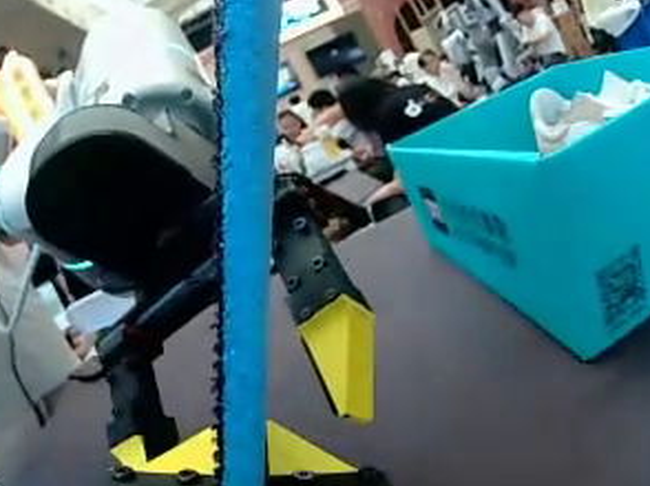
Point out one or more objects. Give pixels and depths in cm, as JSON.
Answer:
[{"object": "insole", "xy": [250, 153], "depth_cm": 5.8}]

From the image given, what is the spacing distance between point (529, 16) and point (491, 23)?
687 mm

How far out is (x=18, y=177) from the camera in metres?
0.30

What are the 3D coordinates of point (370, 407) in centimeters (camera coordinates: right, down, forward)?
(1.6, 5.3, 14.4)

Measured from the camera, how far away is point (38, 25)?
16.165 ft

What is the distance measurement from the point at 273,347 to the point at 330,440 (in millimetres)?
224

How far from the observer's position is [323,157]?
8.565 feet

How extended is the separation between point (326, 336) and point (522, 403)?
19.1 cm

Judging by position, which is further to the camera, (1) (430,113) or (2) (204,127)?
(1) (430,113)

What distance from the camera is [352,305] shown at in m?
0.16

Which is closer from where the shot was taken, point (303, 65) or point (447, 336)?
point (447, 336)

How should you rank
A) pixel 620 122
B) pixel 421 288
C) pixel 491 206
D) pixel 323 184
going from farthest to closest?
pixel 323 184
pixel 421 288
pixel 491 206
pixel 620 122

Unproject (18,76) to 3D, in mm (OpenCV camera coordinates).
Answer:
(-3224, -1865, 4004)

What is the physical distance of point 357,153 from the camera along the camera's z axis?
2.53 meters

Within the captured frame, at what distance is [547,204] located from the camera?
0.25 metres

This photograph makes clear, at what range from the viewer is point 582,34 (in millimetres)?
4292

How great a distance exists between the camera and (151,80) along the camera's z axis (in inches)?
9.57

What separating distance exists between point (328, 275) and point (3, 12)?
6.46 meters
